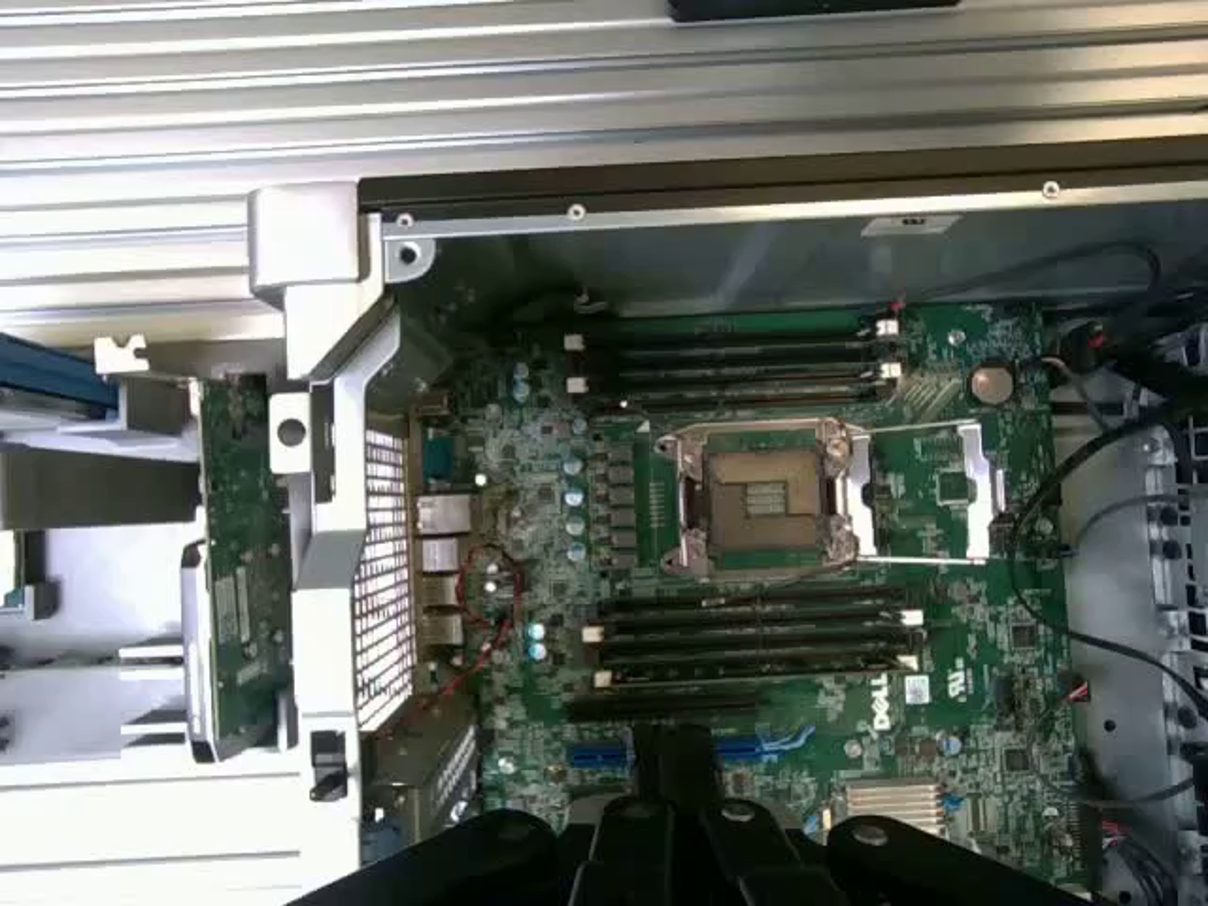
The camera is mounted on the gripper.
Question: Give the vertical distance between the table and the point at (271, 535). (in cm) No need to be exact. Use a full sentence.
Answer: The point at (271, 535) is 4 cm above the table.

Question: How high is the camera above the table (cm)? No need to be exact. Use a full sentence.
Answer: The lens's height over the table is 38 cm.

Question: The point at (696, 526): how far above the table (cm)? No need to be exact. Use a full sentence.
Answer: Relative to the table, the height of the point at (696, 526) is 2 cm.

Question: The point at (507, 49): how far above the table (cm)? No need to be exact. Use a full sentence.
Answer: The point at (507, 49) is 0 cm above the table.

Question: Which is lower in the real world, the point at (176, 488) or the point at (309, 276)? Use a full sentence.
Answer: Of the point at (176, 488) and the point at (309, 276), the point at (176, 488) is lower.

